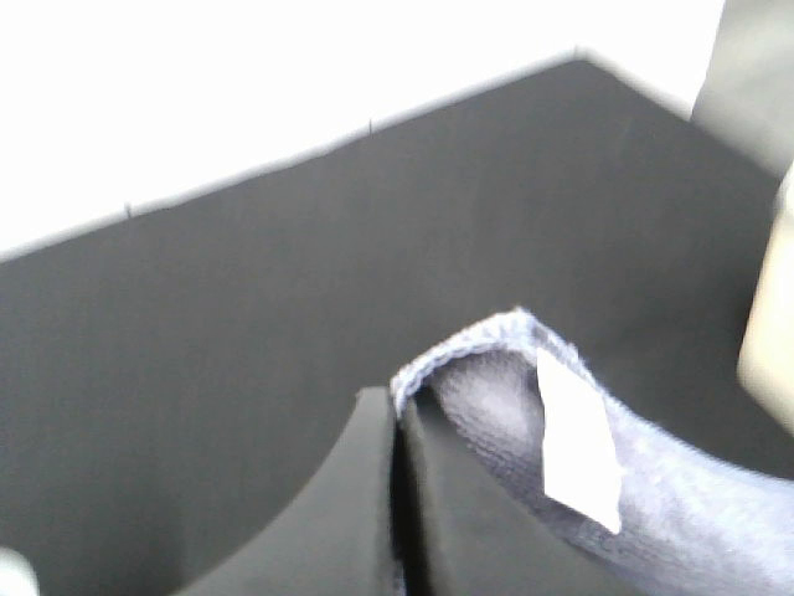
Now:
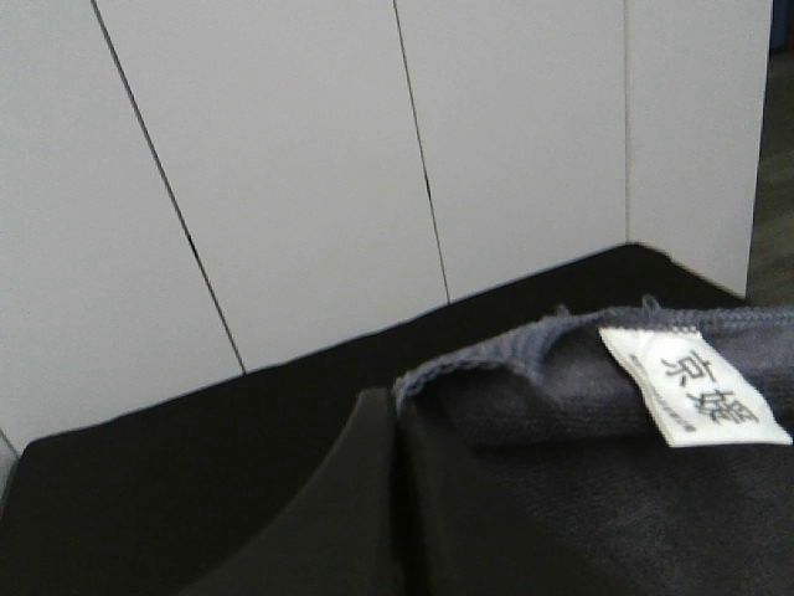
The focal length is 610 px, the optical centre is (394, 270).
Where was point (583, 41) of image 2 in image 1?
out of view
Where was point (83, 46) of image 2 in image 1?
out of view
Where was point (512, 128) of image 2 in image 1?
out of view
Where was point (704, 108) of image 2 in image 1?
out of view
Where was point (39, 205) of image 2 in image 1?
out of view
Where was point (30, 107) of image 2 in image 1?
out of view
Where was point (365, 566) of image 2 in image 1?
on the gripper
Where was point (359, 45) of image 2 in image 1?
out of view
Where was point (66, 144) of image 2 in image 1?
out of view
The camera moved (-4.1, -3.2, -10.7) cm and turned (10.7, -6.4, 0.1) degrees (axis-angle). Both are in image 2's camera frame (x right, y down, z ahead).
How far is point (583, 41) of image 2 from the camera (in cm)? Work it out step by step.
Match in image 1: out of view, so can't triangulate
Depth by eye ≈ 80.5 cm
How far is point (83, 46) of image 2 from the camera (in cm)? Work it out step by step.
Match in image 1: out of view, so can't triangulate
Depth by eye ≈ 63.8 cm
